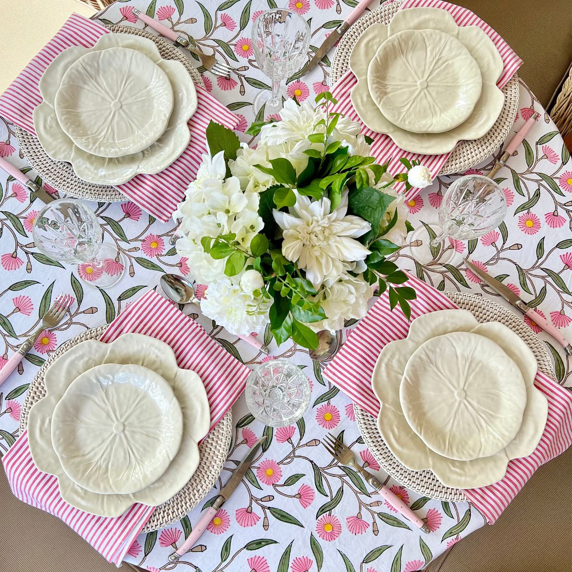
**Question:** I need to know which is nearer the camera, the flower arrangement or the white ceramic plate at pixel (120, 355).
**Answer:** the flower arrangement

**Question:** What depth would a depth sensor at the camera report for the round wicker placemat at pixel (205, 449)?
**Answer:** 1076 millimetres

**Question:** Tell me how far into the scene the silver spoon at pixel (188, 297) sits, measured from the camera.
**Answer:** 1147 millimetres

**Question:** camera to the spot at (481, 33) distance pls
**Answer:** 1199 millimetres

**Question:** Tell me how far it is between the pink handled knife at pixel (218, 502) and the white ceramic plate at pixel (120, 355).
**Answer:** 269 millimetres

